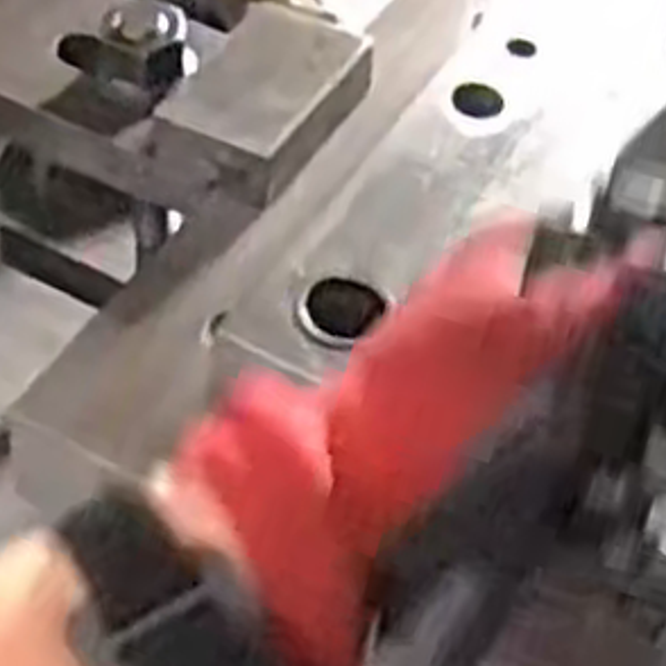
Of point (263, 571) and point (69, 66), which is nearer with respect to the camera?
point (263, 571)

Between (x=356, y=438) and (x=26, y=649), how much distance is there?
0.081 metres

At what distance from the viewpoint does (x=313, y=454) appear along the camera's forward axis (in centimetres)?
33.2

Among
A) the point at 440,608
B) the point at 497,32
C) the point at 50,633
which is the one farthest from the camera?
the point at 497,32

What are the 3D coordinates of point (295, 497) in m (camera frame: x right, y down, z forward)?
(-0.008, 0.034, 0.330)

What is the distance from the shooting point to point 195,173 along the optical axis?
605 millimetres

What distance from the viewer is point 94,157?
63.3cm

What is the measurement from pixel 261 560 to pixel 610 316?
9.4cm

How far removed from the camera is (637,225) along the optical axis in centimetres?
37.3

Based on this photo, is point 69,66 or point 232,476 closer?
point 232,476

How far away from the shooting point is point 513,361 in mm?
343

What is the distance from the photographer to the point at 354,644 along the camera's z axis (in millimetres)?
337

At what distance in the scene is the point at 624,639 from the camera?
1.538 ft

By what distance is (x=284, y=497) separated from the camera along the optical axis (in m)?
0.329

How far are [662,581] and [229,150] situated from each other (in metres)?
0.232

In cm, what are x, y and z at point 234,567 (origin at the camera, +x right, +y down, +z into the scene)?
(-2.0, 4.8, 32.4)

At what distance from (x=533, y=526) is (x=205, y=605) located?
77 millimetres

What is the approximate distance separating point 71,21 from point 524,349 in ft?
1.282

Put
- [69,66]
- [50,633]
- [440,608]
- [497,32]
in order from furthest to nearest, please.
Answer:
1. [69,66]
2. [497,32]
3. [440,608]
4. [50,633]

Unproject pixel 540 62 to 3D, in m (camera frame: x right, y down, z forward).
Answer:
(0.075, -0.099, 0.586)

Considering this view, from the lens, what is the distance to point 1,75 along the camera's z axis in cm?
64.4

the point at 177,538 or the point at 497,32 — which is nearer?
the point at 177,538

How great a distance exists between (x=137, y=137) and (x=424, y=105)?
12.4 cm
